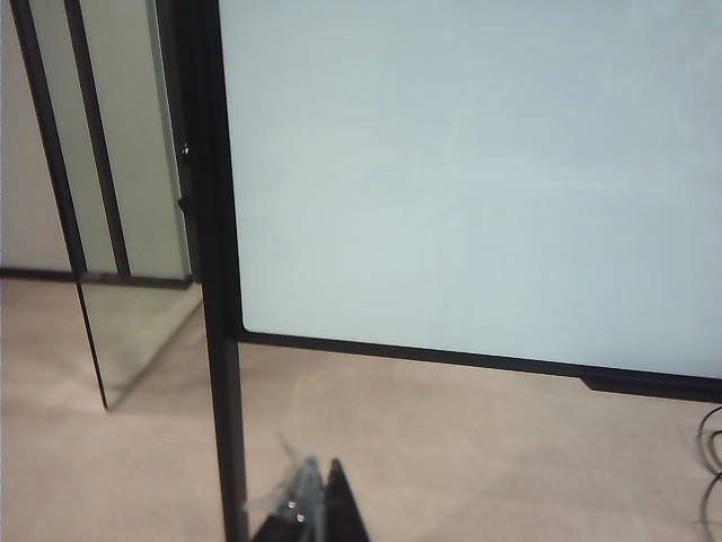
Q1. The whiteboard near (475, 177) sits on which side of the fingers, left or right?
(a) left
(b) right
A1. b

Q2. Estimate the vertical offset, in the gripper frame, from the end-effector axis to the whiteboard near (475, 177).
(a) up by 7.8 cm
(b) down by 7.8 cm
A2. b

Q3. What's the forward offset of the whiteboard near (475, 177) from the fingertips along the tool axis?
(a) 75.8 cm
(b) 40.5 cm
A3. b

